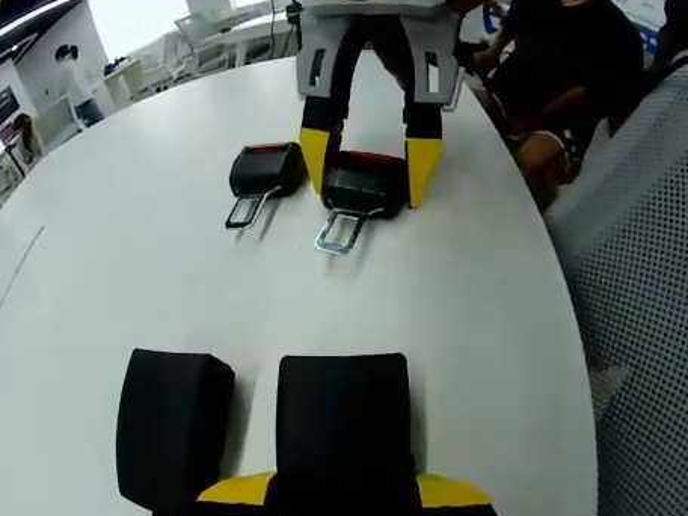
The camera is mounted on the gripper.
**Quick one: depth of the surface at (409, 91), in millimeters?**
180 millimeters.

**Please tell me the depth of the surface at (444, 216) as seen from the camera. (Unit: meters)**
About 0.201 meters.

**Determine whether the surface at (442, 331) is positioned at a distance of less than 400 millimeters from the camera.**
Yes

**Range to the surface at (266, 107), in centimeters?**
It's about 35.6 centimeters away.

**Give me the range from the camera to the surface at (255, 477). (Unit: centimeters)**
It's roughly 8.5 centimeters from the lens.

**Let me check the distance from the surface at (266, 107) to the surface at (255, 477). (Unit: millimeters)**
Approximately 380 millimeters.

